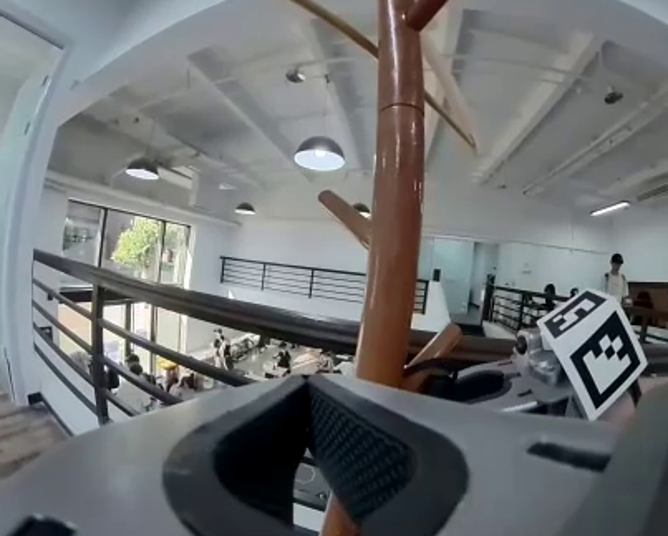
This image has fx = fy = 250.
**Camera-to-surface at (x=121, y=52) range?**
0.8 meters

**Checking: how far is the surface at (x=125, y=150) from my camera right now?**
3.6 meters

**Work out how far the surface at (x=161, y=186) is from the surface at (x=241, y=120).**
2.5 meters

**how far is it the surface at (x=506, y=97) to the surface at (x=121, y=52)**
4.3 meters

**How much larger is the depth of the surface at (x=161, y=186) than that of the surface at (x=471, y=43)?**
2.5 meters

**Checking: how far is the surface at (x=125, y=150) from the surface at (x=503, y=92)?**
6.5 meters

